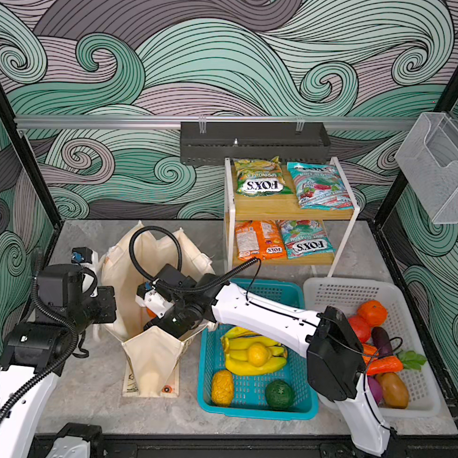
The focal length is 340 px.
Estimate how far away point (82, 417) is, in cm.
81.5
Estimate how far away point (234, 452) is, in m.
0.772
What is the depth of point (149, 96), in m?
0.936
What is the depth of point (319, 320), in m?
0.525
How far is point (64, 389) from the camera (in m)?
0.856
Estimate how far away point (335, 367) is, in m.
0.500
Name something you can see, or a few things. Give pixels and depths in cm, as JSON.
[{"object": "orange fruit in white basket", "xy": [372, 311], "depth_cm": 92.9}, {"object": "yellow green Fox's candy bag", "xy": [252, 177], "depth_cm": 81.7}, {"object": "yellow textured pineapple fruit", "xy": [222, 385], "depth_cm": 81.2}, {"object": "teal red candy bag", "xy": [321, 187], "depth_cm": 79.0}, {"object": "teal Fox's candy bag", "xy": [301, 238], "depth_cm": 93.0}, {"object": "black base rail", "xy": [47, 457], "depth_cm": 58.0}]
